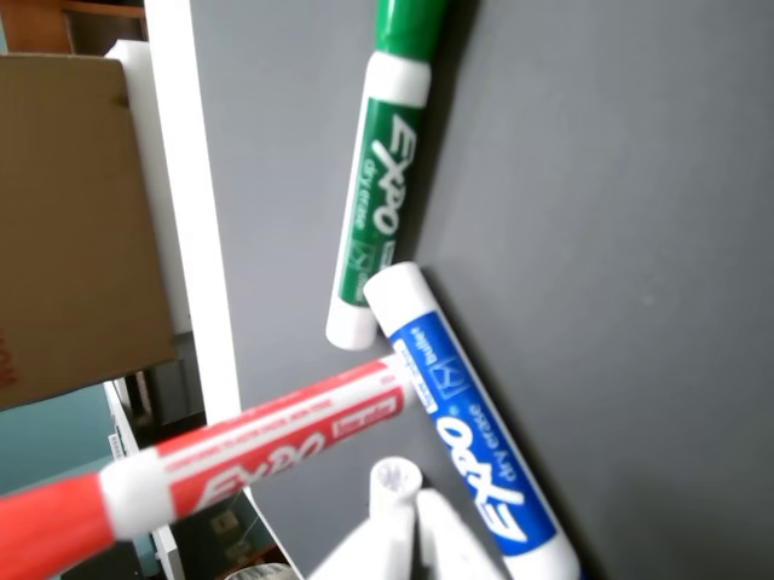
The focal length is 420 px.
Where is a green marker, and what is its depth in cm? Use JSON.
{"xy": [396, 90], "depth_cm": 9.5}
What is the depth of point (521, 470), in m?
0.098
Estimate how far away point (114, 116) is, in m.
0.479
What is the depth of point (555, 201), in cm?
8.2
